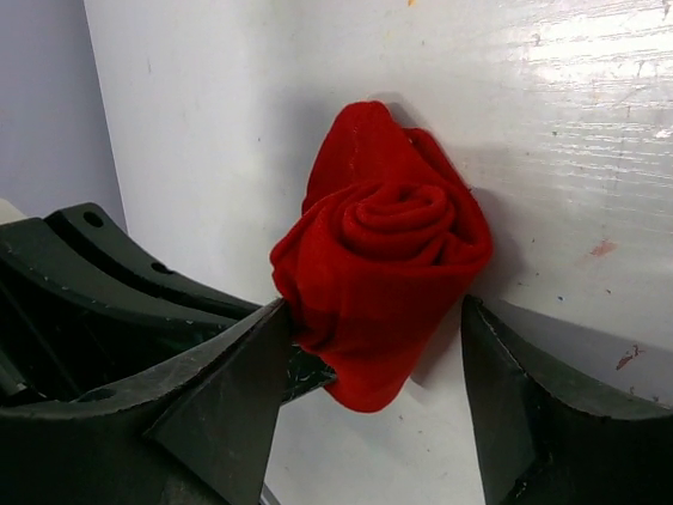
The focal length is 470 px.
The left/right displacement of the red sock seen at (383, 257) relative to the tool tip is 0.3 centimetres right.
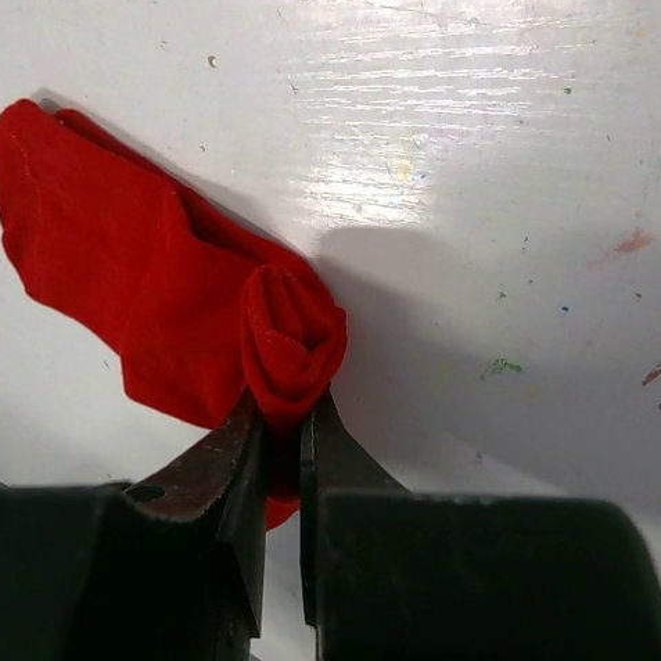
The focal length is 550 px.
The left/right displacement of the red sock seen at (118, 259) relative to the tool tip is 6.0 centimetres left.
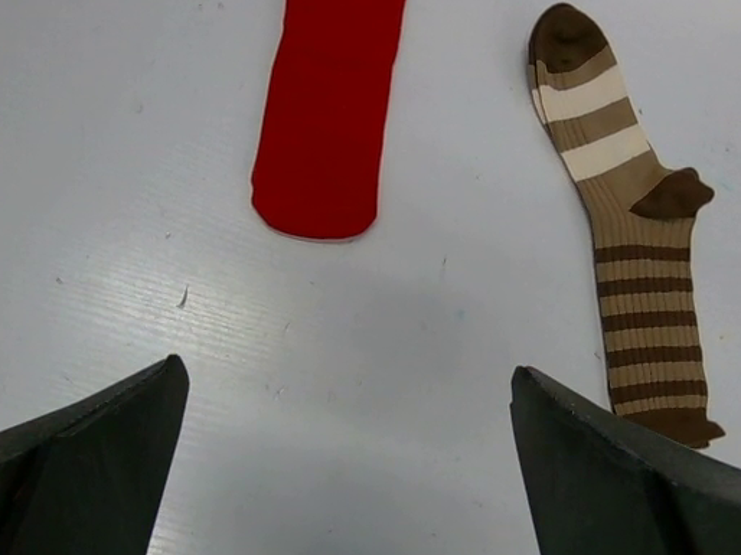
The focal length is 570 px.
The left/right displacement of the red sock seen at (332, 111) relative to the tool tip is 2.2 centimetres left.
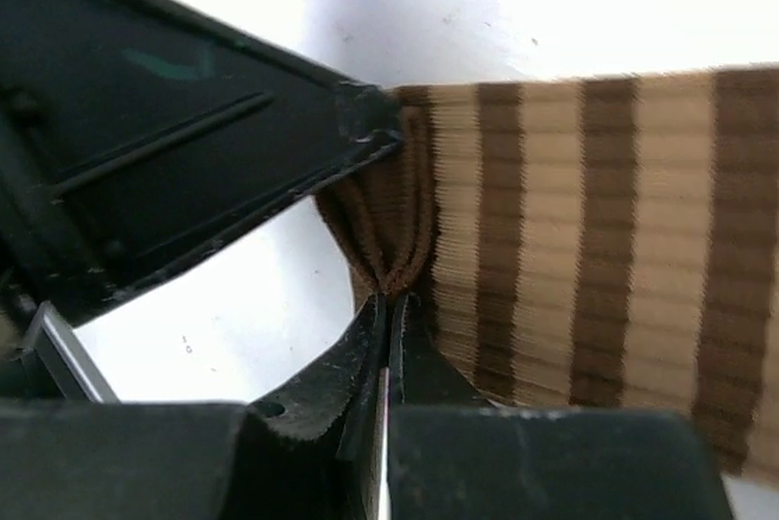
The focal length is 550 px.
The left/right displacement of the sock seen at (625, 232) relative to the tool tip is 4.8 centimetres right.
